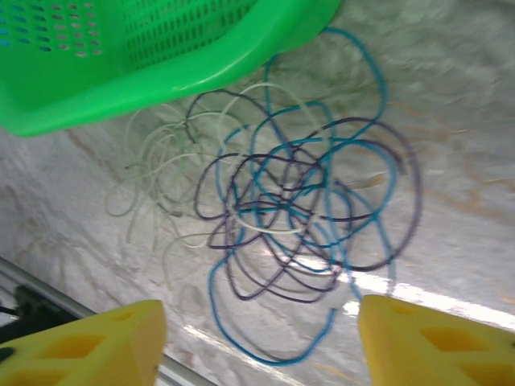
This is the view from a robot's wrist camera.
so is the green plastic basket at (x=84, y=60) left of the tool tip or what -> yep
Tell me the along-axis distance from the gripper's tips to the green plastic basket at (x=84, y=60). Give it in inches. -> 7.9 inches
